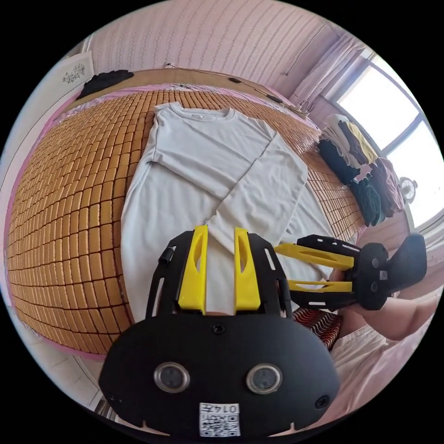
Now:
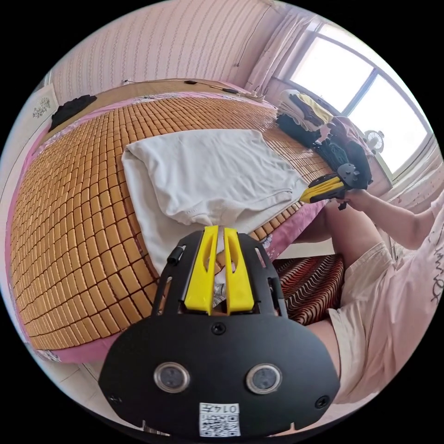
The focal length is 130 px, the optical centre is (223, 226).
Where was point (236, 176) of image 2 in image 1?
[259, 218]
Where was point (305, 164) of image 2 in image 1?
[338, 206]
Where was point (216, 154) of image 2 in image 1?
[242, 180]
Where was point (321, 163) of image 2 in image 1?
[353, 206]
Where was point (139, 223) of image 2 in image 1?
[124, 264]
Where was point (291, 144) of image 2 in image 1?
[329, 178]
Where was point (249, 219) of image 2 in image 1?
hidden
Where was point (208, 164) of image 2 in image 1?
[228, 194]
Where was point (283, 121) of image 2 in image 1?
[325, 148]
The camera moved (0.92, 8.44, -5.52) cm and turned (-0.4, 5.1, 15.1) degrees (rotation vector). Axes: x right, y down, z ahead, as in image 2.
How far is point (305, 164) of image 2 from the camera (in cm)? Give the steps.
In image 1: (338, 206)
Lens distortion: too large to triangulate
Estimated depth ≈ 45.2 cm
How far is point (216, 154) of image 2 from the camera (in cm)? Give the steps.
In image 1: (242, 180)
Lens distortion: too large to triangulate
Estimated depth ≈ 29.0 cm
